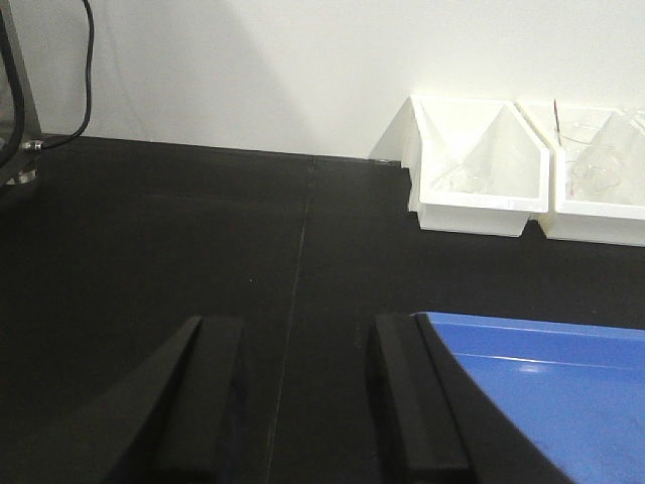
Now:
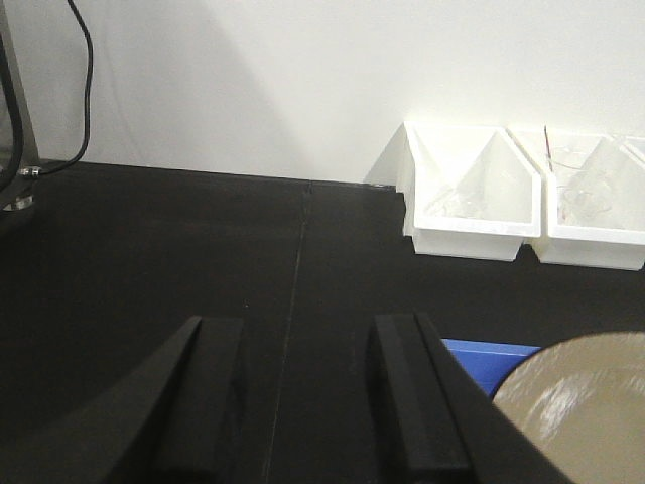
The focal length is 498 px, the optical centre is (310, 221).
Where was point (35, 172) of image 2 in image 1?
[38, 146]
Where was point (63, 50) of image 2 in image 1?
[63, 22]
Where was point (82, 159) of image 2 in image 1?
[83, 134]
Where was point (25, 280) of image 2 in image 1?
[29, 255]
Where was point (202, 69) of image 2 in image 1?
[204, 41]
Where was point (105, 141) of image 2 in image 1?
[107, 116]
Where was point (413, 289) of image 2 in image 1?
[418, 265]
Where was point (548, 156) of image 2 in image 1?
[557, 131]
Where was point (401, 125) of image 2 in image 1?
[408, 99]
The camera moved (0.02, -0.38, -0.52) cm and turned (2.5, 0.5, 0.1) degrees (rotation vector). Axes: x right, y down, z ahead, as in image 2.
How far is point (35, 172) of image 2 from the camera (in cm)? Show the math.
Same point in image 1: (38, 146)
Lens distortion: small
Without the rotation = (38, 146) rotated by (-2.5, -0.5, -0.1) degrees = (34, 168)
Disparity in y = 168 - 172 = -4 px, too small to triangulate
Depth by eye ≈ 69.3 cm
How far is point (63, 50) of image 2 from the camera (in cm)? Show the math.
Same point in image 1: (63, 22)
Lens distortion: small
Without the rotation = (63, 22) rotated by (-2.5, -0.5, -0.1) degrees = (61, 46)
Disparity in y = 46 - 50 = -4 px, too small to triangulate
Depth by eye ≈ 74.2 cm
